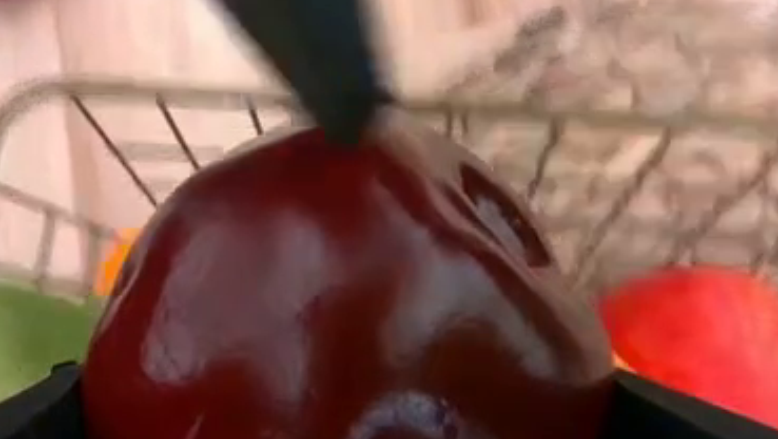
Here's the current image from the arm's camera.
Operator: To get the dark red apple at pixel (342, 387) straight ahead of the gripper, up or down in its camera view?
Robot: up
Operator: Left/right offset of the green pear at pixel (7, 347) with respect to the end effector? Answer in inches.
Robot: left: 3.1
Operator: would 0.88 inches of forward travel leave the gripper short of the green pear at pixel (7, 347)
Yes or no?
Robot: Yes.
